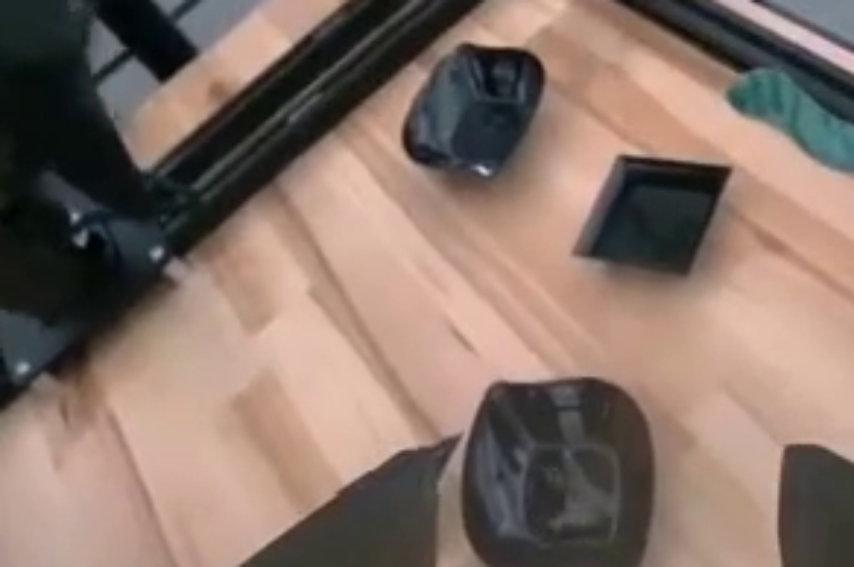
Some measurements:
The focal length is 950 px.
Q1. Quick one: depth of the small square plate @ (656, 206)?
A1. 0.469 metres

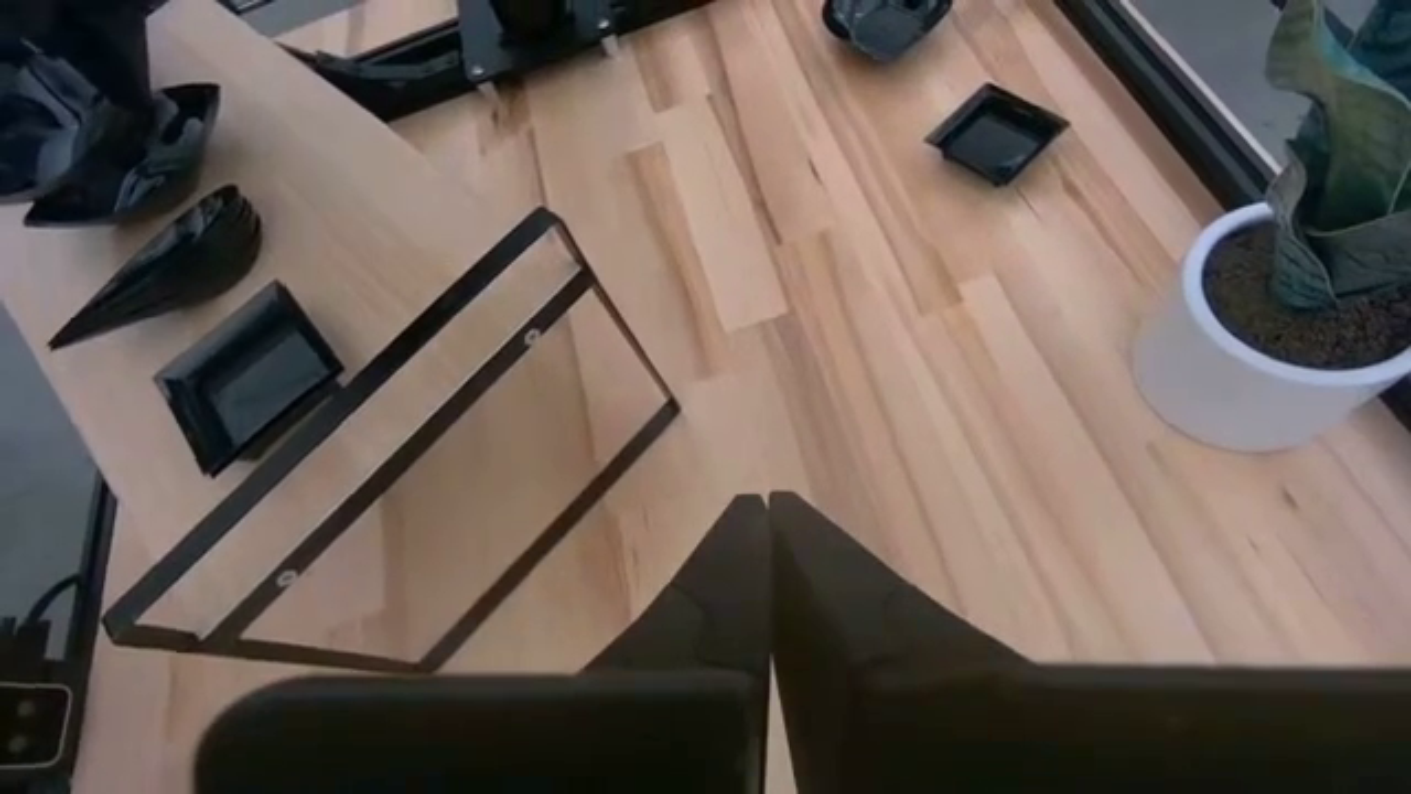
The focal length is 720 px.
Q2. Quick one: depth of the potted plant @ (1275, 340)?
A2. 0.297 metres

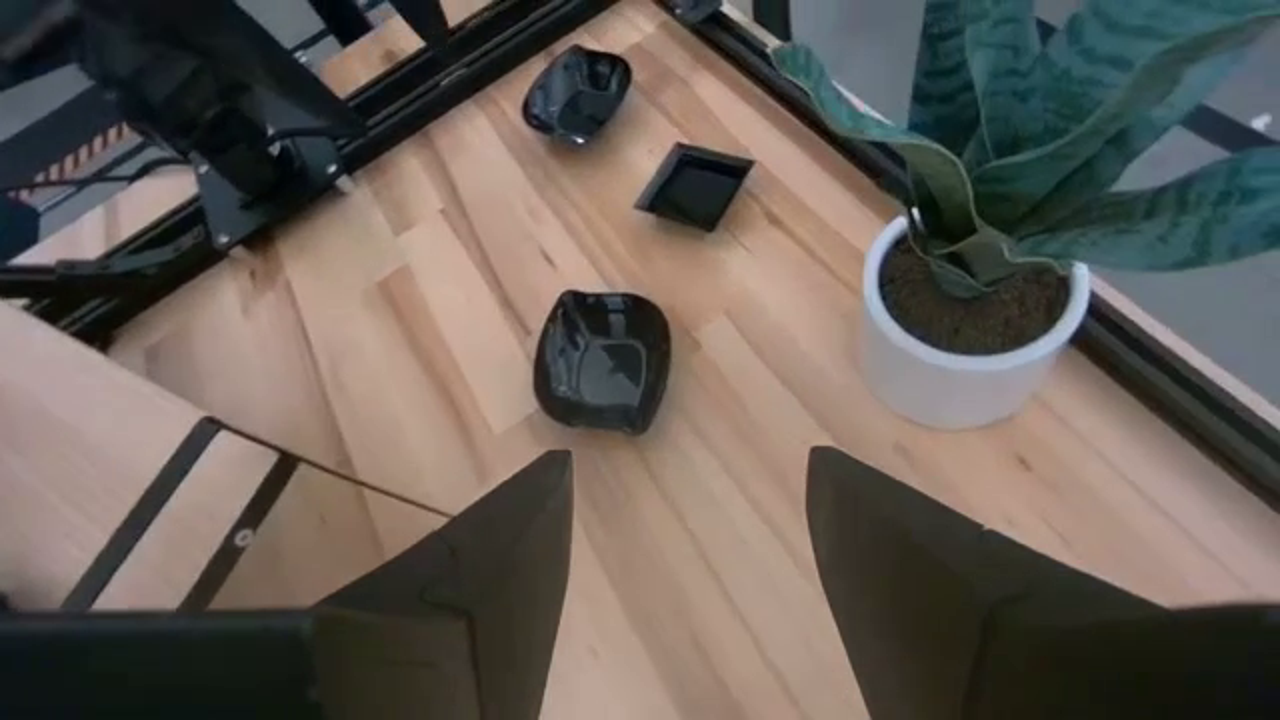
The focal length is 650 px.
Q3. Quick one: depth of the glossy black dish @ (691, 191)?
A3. 0.448 metres

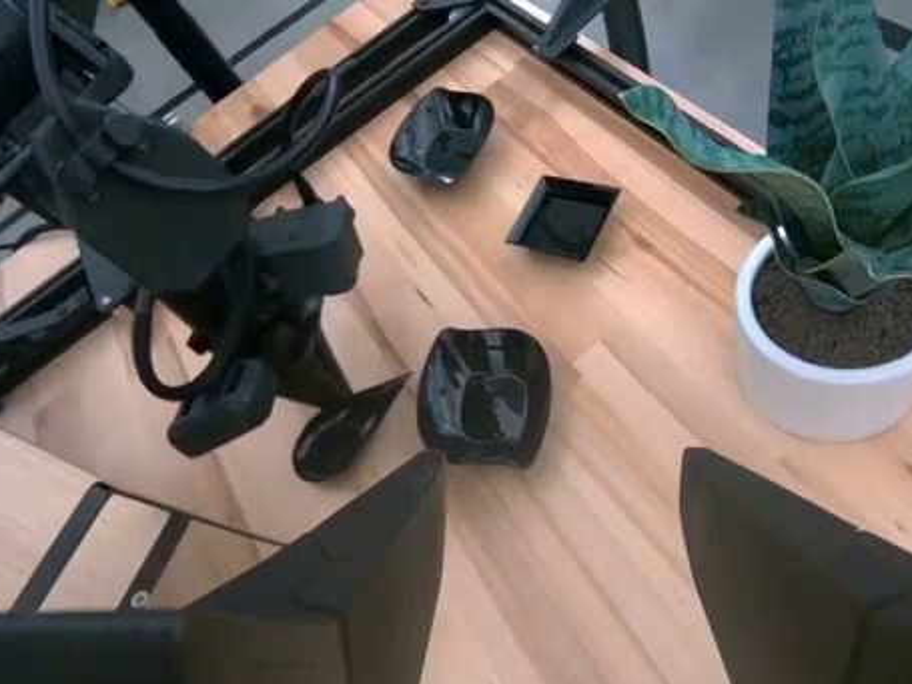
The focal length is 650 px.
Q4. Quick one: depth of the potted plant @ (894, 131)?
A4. 0.237 metres

